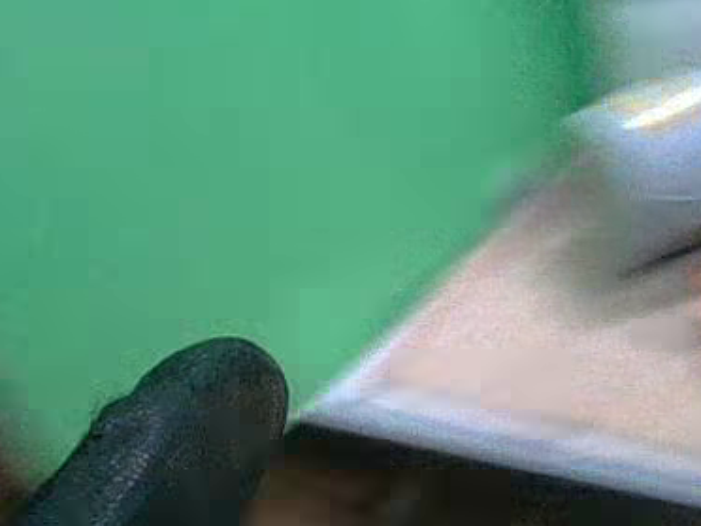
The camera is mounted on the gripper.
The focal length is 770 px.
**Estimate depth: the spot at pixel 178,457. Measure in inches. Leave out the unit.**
2.9

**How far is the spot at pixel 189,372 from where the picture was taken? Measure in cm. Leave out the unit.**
8.6

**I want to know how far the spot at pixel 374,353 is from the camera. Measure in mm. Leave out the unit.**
359

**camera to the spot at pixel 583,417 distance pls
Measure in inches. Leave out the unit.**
11.5

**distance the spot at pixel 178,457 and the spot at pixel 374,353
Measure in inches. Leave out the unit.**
11.4

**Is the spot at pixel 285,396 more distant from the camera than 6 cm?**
Yes.

